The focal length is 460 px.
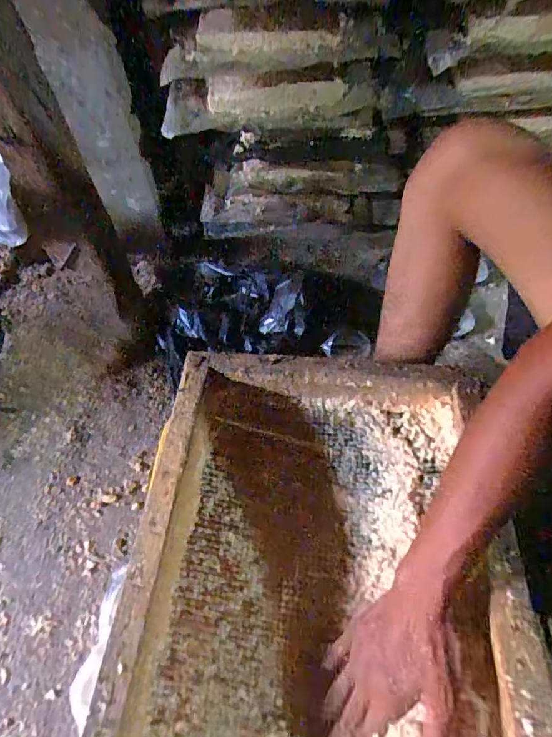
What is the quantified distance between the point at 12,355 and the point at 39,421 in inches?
6.81

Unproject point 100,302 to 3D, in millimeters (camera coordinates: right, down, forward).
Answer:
(-352, -133, 884)

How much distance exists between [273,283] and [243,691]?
62.1 centimetres

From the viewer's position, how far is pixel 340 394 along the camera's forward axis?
0.624 m

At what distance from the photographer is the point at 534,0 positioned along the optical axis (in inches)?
23.24

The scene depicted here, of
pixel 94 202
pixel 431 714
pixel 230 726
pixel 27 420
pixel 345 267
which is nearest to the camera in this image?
pixel 431 714

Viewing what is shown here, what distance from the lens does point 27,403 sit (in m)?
0.881

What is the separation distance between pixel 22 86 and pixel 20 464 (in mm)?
622

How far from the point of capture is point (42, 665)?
2.153ft

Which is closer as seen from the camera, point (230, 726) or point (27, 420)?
point (230, 726)

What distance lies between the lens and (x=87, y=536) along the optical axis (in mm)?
753

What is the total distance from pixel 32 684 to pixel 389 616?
0.520m

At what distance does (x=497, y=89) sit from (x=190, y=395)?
0.658 m

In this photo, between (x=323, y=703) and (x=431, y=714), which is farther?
(x=323, y=703)

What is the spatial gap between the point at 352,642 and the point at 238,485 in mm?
206

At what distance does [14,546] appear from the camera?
0.742 m

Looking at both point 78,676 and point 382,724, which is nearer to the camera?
point 382,724

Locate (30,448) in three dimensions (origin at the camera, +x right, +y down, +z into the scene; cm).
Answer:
(-45.9, 14.7, 83.7)

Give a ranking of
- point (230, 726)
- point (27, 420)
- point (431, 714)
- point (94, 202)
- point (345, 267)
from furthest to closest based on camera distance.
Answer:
point (345, 267)
point (27, 420)
point (94, 202)
point (230, 726)
point (431, 714)

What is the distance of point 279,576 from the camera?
0.546m

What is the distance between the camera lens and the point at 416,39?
22.15 inches

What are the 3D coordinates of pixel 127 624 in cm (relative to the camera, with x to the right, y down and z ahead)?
(-14.1, 23.9, 44.1)

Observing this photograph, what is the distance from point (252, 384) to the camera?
24.34 inches
